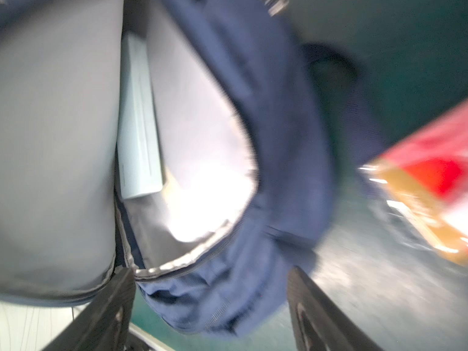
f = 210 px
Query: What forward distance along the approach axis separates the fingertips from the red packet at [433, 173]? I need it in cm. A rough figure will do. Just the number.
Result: 6
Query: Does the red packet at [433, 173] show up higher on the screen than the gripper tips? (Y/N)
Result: Y
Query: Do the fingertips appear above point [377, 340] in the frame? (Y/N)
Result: Y
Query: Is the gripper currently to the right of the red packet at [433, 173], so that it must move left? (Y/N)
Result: N
